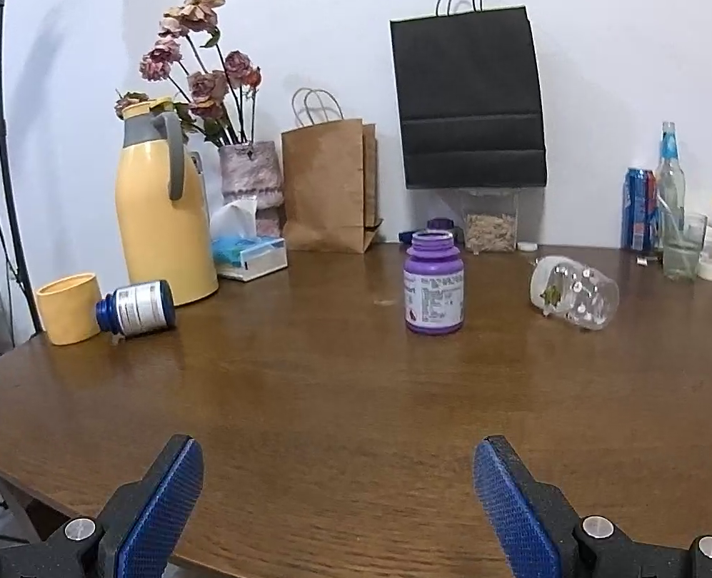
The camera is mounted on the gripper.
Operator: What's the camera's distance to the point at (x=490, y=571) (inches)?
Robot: Roughly 6.9 inches.
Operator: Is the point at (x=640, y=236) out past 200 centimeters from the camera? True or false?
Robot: False.
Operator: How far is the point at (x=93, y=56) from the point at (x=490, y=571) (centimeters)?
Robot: My estimate is 147.2 centimeters.
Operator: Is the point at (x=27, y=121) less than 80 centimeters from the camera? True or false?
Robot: False.
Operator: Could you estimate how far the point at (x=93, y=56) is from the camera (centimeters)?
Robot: Roughly 101.8 centimeters.
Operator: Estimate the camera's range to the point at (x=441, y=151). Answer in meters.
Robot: That's 0.742 meters.
